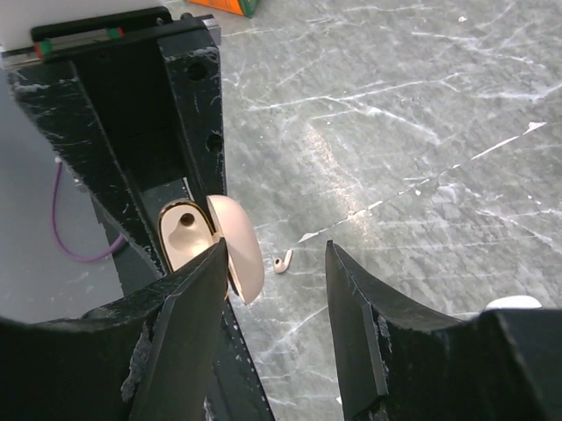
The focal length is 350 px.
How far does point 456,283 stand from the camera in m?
0.372

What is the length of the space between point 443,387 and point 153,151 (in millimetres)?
169

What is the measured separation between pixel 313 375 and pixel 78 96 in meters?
0.346

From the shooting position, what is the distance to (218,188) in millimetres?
163

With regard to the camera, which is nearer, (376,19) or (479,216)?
(479,216)

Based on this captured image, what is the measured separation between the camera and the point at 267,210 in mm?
427

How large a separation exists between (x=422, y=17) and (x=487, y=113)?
168mm

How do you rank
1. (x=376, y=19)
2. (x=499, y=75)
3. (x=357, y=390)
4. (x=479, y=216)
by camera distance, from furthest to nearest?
(x=376, y=19)
(x=499, y=75)
(x=479, y=216)
(x=357, y=390)

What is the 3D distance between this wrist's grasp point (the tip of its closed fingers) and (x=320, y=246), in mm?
261

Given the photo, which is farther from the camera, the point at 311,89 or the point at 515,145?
the point at 311,89

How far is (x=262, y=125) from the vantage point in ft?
1.515

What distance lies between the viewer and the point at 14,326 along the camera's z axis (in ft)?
0.129

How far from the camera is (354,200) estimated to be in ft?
1.359

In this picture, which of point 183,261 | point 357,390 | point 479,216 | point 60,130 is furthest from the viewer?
point 479,216

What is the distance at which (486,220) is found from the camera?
385 mm

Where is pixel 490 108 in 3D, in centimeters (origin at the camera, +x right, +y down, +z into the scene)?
(25.0, -12.4, 42.1)

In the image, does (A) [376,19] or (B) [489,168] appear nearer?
(B) [489,168]

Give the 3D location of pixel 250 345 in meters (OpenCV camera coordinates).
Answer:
(-0.041, 0.153, 0.386)

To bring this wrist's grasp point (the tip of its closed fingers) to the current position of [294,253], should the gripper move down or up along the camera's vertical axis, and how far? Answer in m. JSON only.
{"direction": "down", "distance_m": 0.034}

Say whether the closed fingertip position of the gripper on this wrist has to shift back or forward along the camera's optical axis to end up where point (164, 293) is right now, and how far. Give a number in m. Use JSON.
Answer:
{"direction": "back", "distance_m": 0.060}

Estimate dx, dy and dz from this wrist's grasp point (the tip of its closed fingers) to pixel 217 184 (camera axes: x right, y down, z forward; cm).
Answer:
(-2.8, -3.0, 1.3)

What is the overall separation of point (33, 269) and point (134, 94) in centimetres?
42.7

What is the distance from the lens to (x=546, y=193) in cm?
38.3

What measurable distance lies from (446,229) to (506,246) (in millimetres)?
64

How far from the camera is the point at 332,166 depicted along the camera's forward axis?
0.431 meters

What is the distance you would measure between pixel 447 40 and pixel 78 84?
0.478 m

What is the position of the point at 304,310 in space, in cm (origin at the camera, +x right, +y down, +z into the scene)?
(1.9, 11.5, 38.8)
